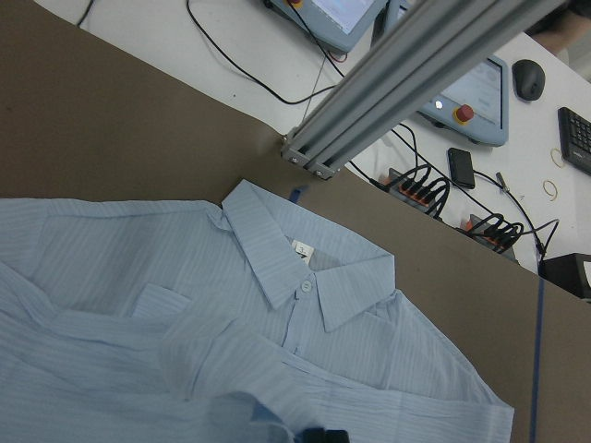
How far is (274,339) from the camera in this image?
42.0 cm

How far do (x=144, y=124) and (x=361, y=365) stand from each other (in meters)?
0.333

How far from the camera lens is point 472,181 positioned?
76.1 centimetres

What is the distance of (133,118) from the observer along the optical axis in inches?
16.66

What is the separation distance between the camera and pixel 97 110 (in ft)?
1.344

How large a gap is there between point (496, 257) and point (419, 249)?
13.8 cm

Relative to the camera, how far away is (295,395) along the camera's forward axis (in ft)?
0.842

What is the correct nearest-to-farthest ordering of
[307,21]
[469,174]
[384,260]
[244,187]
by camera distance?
[244,187]
[384,260]
[307,21]
[469,174]

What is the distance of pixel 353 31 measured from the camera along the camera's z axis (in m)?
0.717

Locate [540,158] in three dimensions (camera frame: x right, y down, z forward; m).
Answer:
(0.517, -0.139, 0.906)

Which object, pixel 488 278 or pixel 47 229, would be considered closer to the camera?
pixel 47 229

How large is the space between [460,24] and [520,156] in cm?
68.1

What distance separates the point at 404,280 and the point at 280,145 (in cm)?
21.7

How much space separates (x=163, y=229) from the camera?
0.404 meters

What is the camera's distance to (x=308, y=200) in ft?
1.595

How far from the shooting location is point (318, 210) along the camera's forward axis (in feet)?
1.598

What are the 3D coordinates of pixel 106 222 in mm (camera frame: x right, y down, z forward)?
(-169, -1, 383)

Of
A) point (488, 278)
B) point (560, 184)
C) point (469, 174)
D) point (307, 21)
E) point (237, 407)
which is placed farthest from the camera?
point (560, 184)

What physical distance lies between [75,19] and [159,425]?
0.490 meters

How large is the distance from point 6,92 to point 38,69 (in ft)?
0.120

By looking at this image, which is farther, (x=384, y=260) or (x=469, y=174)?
(x=469, y=174)

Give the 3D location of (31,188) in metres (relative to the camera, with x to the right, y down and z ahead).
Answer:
(-0.225, -0.030, 0.365)

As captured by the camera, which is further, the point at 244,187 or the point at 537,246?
the point at 537,246
